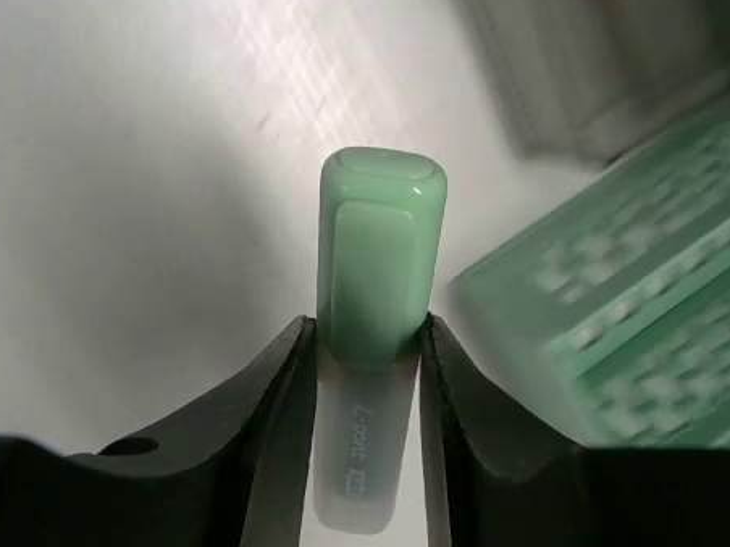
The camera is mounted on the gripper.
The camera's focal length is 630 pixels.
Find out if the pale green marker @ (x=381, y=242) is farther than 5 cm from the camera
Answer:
Yes.
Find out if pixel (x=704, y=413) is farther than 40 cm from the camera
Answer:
No.
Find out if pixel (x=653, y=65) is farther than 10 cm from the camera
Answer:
Yes.
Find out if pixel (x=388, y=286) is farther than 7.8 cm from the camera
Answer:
Yes.
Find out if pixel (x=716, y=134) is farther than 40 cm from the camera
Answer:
No.
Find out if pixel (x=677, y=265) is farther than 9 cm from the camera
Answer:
Yes.
